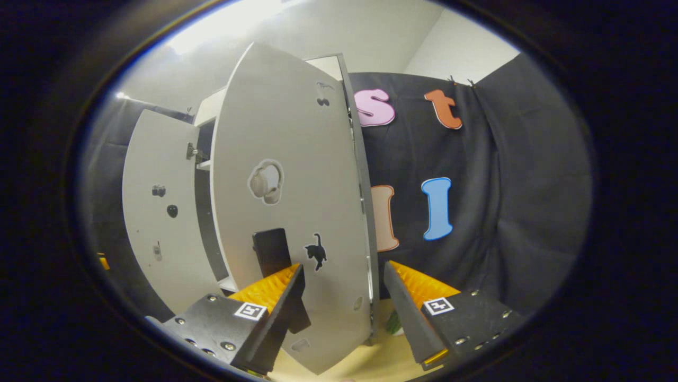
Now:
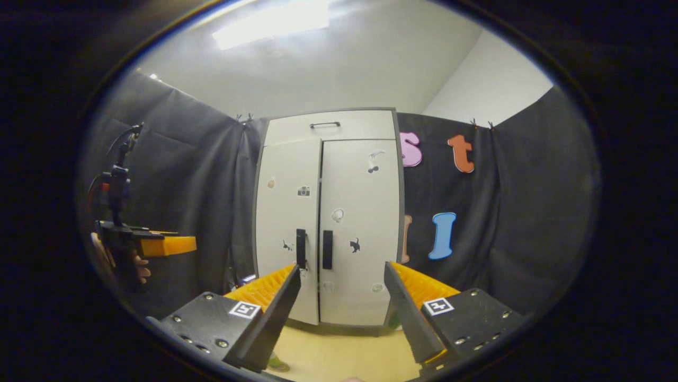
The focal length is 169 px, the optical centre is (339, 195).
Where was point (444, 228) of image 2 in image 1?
[438, 198]
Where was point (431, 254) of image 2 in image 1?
[427, 234]
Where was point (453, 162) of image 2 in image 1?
[435, 118]
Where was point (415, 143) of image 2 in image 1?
[384, 99]
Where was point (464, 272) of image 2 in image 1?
[472, 251]
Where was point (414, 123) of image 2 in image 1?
[380, 79]
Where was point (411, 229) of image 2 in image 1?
[395, 203]
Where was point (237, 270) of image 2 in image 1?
hidden
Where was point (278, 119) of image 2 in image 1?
[209, 97]
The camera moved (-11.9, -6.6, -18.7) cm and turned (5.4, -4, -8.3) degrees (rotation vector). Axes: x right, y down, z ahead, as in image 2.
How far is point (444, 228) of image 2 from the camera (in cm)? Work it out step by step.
Same point in image 1: (438, 198)
Lens distortion: too large to triangulate
Depth: about 81.0 cm
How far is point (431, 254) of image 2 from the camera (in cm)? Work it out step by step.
Same point in image 1: (427, 234)
Lens distortion: too large to triangulate
Depth: about 80.3 cm
